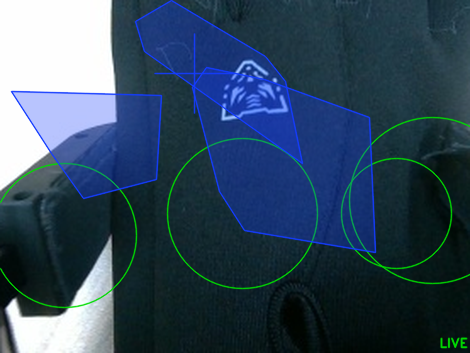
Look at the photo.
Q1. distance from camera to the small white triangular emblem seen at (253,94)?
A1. 10 centimetres

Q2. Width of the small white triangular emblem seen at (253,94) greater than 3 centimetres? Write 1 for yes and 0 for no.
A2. 0

